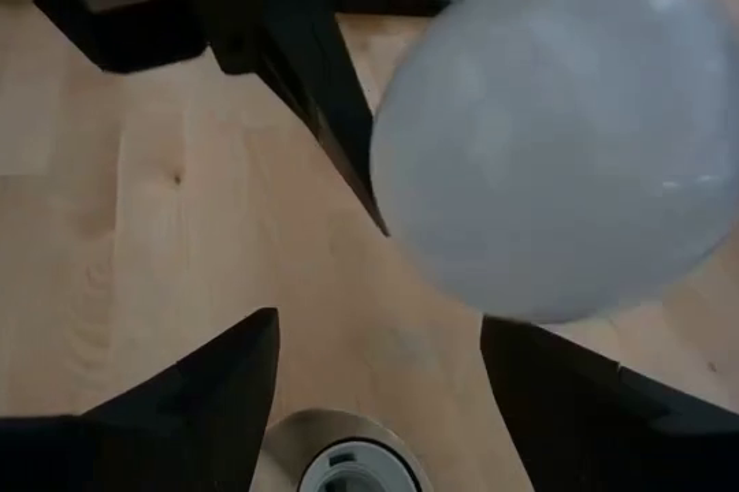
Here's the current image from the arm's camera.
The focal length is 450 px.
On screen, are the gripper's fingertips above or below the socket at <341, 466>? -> above
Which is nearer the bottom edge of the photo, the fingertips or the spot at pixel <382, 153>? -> the fingertips
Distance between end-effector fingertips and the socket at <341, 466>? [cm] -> 6.1 cm
